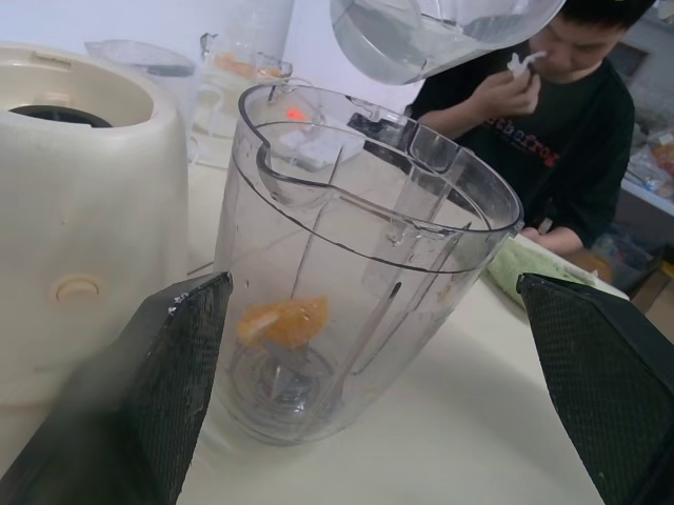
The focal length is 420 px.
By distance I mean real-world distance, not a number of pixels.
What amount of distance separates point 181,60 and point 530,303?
46.8cm

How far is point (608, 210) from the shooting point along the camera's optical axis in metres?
0.885

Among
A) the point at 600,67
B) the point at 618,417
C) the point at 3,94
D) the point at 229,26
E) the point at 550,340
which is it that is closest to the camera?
the point at 618,417

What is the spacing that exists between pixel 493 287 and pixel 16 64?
0.484 m

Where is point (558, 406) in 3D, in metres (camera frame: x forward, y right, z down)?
(0.083, 0.045, 0.030)

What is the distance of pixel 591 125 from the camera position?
0.838m

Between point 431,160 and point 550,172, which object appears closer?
point 431,160

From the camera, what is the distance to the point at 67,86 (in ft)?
0.752

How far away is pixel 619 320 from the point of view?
70mm

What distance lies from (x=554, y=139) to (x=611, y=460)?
0.933 m

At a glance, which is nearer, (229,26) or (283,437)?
(283,437)

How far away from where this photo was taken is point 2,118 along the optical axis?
0.163m

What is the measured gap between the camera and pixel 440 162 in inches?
8.68

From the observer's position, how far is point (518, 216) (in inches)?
6.00

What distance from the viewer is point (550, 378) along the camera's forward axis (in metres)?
0.086

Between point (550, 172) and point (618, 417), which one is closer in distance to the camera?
point (618, 417)

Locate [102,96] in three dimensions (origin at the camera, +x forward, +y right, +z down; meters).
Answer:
(0.233, -0.133, -0.091)

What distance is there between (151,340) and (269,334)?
0.121 meters

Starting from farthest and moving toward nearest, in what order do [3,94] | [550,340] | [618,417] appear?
[3,94] > [550,340] > [618,417]

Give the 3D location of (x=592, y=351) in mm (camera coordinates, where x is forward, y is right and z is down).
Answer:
(73, 45, 17)

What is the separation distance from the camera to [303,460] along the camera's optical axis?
240 mm

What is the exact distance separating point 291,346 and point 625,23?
821 mm
